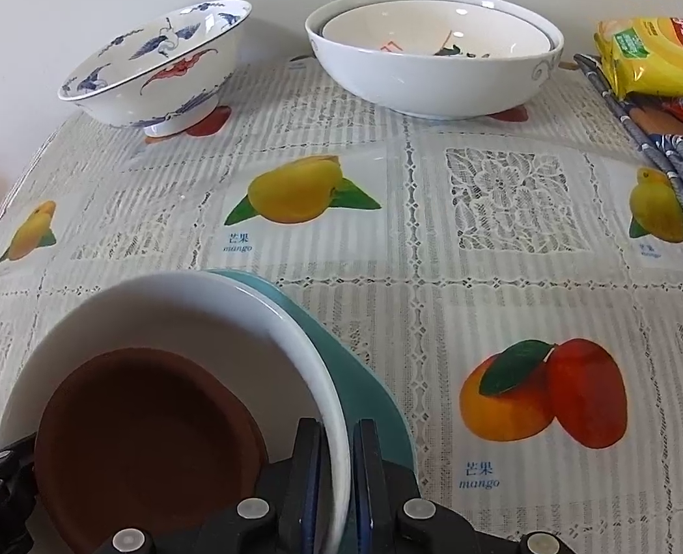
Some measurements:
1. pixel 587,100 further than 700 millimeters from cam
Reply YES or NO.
NO
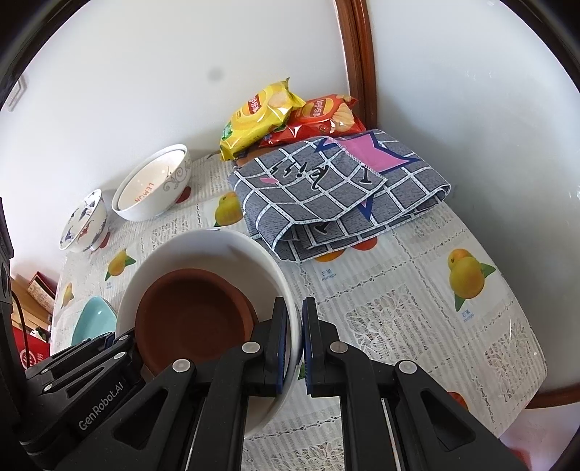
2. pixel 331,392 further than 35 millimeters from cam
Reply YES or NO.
YES
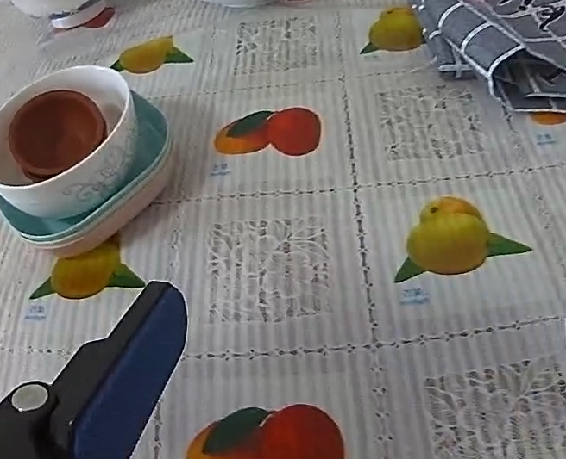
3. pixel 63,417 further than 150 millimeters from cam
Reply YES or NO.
NO
